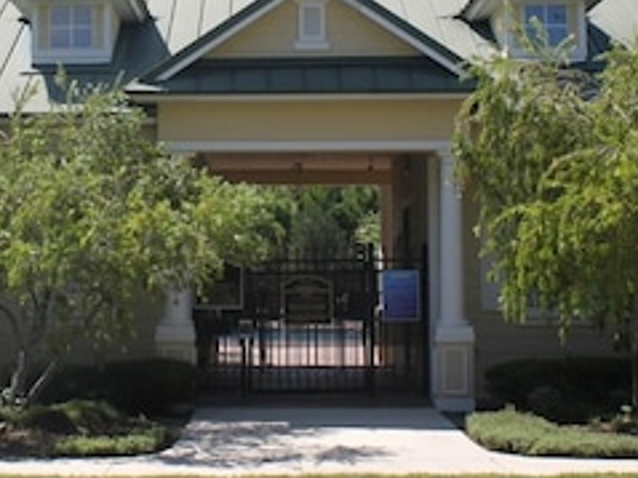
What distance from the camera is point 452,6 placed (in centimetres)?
2236

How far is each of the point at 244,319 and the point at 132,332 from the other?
382cm

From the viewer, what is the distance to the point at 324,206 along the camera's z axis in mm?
56976

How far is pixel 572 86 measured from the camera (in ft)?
50.8

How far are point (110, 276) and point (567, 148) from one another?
16.4 feet

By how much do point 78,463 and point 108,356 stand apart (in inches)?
206

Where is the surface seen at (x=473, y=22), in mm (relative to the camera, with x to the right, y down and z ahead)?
(2414, -3376, 21661)

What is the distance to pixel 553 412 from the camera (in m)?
16.3

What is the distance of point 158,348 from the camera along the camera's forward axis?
17.9 metres

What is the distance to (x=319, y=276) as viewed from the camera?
18.8m

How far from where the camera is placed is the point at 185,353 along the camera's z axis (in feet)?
58.6

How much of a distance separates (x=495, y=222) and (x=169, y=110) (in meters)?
5.08

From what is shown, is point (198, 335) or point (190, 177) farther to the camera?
point (198, 335)

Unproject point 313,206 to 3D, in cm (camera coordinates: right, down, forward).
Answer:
(-23, -128, 5503)

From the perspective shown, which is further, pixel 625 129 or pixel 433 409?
pixel 433 409

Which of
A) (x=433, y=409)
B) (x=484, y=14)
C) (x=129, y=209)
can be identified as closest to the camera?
(x=129, y=209)

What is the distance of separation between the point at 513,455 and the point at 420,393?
5.25 metres

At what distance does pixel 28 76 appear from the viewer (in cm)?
1975

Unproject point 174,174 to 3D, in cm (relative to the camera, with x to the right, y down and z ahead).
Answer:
(-160, -71, 1531)

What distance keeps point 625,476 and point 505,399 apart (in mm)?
5523

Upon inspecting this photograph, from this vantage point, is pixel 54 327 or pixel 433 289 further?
pixel 433 289

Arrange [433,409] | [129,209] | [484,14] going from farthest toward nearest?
[484,14] > [433,409] > [129,209]

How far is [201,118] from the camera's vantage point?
18056 millimetres
